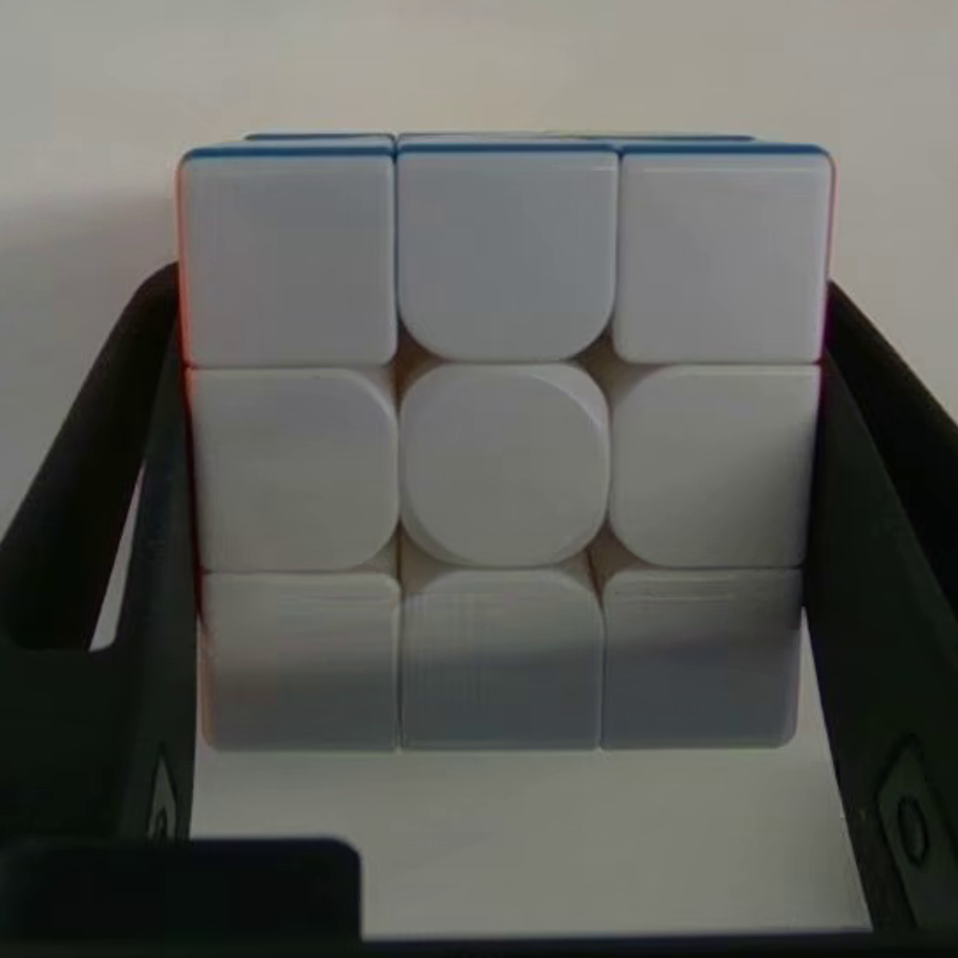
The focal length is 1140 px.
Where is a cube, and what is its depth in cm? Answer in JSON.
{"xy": [285, 199], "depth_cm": 10.3}
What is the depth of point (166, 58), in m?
0.186
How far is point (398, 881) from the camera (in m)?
0.202
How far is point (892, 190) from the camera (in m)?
0.205
